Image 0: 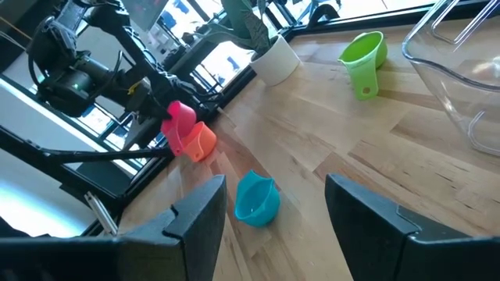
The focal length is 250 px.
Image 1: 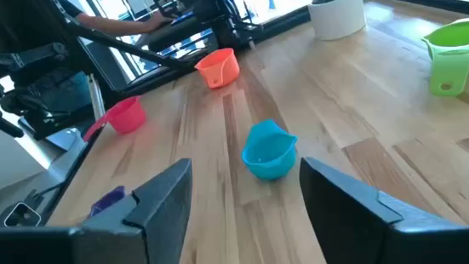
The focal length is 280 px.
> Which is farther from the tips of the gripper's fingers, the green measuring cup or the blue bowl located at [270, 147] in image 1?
the green measuring cup
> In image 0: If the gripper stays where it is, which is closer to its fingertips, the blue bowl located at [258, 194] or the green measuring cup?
the blue bowl
